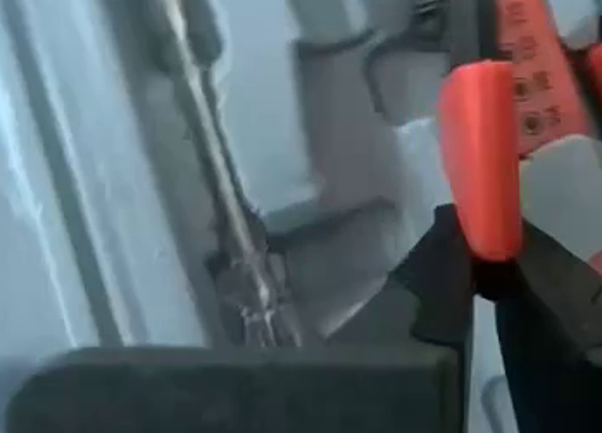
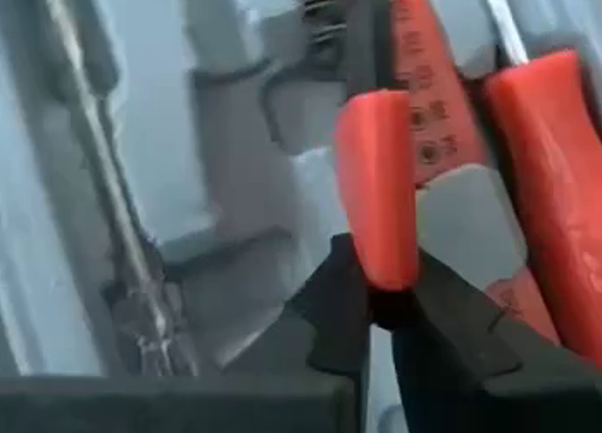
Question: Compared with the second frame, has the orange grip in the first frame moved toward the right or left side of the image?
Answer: Right.

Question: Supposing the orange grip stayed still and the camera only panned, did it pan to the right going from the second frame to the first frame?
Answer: No.

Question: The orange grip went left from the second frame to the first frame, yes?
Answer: No.

